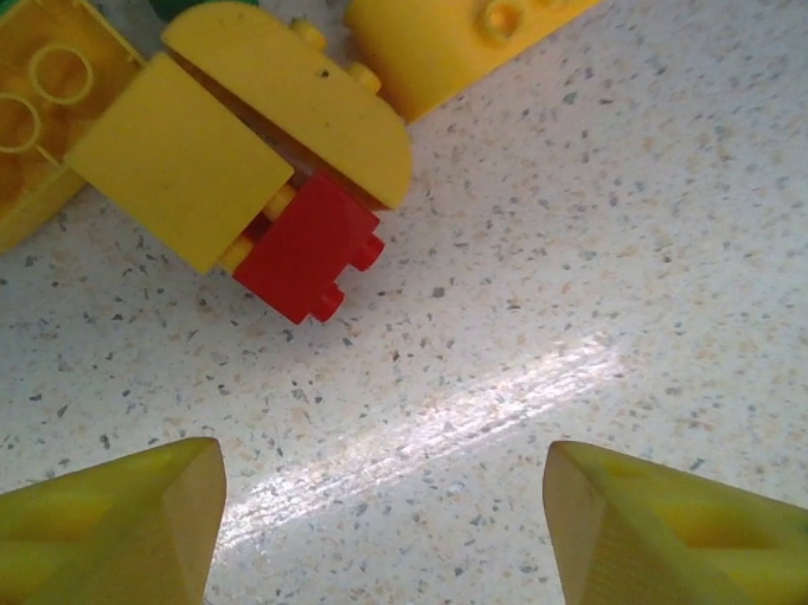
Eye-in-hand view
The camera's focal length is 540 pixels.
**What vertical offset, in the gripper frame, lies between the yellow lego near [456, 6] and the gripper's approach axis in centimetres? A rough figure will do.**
7 up

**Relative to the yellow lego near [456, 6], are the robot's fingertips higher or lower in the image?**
lower

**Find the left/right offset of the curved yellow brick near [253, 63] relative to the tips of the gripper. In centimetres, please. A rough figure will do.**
3 left

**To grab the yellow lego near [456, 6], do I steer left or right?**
right

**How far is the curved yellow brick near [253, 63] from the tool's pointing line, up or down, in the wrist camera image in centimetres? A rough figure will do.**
6 up

